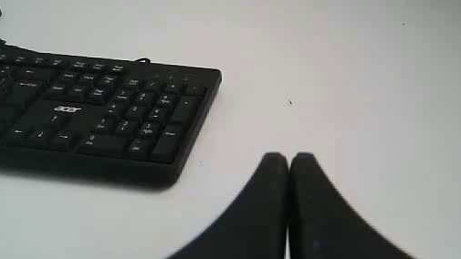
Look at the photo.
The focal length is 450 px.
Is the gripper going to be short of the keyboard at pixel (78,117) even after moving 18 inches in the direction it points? No
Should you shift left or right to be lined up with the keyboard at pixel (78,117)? Left
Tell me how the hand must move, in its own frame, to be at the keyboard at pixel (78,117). Left: 6.7 inches / down: 3.3 inches / forward: 9.6 inches
